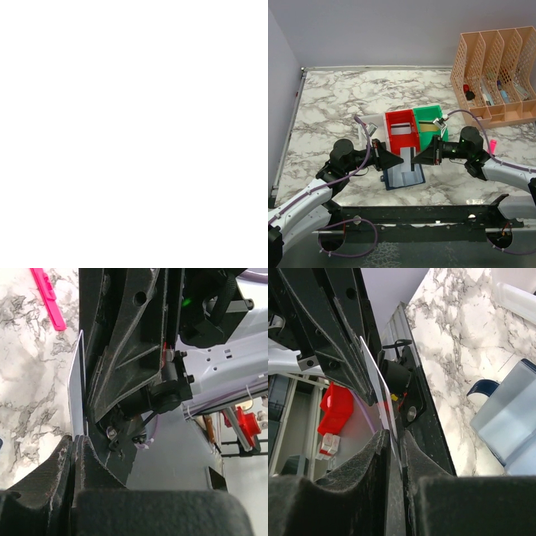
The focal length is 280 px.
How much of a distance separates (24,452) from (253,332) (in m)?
0.307

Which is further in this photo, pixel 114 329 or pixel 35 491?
pixel 114 329

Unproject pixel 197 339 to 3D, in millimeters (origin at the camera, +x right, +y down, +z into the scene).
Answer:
(66, -67, 319)

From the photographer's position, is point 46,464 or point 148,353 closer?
point 46,464

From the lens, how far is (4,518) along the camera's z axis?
0.031 metres

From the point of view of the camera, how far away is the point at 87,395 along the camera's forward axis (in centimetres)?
17.4

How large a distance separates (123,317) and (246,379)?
680 mm

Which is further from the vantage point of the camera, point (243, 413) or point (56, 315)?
point (243, 413)

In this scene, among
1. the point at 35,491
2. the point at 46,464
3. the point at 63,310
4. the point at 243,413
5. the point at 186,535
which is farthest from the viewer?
the point at 243,413

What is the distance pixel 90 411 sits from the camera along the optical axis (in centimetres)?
17.1

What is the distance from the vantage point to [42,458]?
35.0 centimetres

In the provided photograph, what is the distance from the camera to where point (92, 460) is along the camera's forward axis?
0.104m

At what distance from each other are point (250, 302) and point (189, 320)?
71 millimetres

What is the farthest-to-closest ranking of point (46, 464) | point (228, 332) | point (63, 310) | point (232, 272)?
point (63, 310) → point (228, 332) → point (232, 272) → point (46, 464)

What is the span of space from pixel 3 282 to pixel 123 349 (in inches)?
12.12

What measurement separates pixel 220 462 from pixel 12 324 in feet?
2.805

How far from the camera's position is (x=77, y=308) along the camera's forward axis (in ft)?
1.829

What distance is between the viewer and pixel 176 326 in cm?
22.2

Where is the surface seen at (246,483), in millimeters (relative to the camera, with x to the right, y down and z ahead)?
(1040, 770, 2840)

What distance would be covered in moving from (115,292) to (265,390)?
27.21 inches

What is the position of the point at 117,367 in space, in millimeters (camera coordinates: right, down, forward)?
(-11, -22, 188)

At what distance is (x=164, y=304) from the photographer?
0.662 feet

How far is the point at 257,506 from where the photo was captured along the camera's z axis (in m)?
2.741
